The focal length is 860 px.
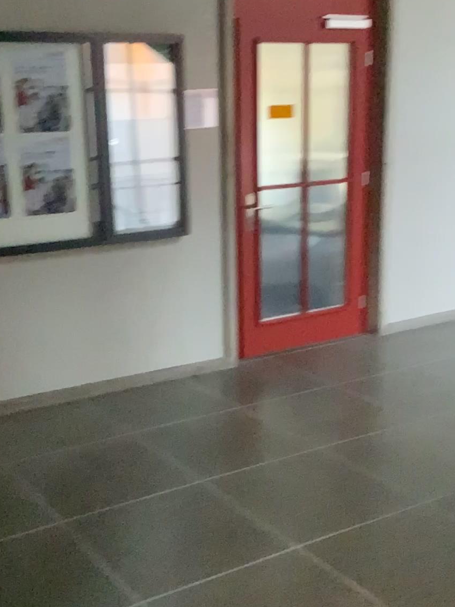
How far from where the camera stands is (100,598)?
290cm

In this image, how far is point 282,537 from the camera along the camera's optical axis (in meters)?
3.31

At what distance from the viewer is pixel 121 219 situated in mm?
4909

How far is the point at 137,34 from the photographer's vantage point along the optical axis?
4.73 metres

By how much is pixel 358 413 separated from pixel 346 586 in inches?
68.1

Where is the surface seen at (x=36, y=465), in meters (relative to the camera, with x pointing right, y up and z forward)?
(-0.90, -0.76, 3.98)

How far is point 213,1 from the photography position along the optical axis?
4.93 meters

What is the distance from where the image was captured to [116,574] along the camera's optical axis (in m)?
3.05

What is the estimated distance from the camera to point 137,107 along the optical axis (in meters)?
4.82

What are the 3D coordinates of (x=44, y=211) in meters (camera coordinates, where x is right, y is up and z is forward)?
(-0.99, 0.50, 4.64)

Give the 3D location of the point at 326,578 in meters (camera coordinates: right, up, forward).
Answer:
(0.35, -0.97, 3.02)

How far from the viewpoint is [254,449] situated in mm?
4172

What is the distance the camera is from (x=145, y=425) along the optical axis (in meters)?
4.49
